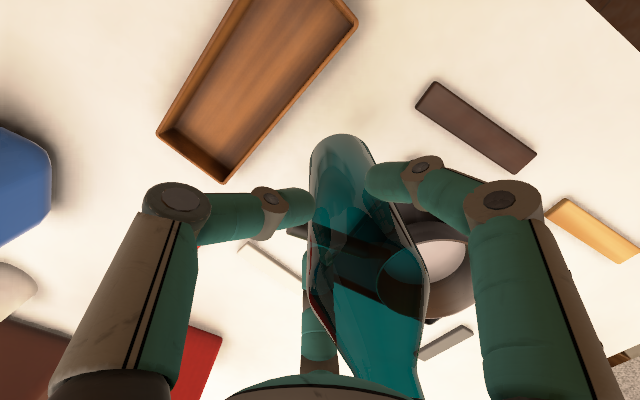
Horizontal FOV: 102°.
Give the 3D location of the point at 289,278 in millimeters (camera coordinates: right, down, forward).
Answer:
(-49, 126, 415)

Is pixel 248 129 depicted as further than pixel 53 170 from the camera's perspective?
No

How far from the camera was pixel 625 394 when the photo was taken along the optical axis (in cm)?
100.7

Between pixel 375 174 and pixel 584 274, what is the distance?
0.460 m

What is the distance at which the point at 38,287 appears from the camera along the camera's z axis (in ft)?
1.585

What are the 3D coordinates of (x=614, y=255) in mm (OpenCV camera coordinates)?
(403, 76, 354)

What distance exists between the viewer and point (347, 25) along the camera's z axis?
244 mm

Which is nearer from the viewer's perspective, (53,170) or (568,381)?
(568,381)

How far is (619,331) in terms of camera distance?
0.447 metres

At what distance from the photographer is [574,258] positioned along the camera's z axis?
37.3 cm

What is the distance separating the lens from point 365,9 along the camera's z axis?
9.47 inches

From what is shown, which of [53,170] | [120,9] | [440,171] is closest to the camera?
[440,171]

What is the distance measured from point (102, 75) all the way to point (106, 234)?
0.245 metres

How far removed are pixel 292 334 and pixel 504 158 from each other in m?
0.463

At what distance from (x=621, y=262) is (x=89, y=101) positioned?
0.717m

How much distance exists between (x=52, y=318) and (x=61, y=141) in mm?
439

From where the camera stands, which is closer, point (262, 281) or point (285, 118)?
point (285, 118)

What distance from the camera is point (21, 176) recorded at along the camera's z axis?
292mm

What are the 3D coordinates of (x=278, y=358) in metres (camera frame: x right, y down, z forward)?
(-0.090, 0.342, 0.558)

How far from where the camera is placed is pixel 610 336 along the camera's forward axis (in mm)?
455

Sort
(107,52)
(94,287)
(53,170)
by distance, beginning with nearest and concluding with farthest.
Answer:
(107,52) < (53,170) < (94,287)

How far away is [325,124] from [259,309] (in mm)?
360

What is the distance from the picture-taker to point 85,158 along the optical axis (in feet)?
1.110
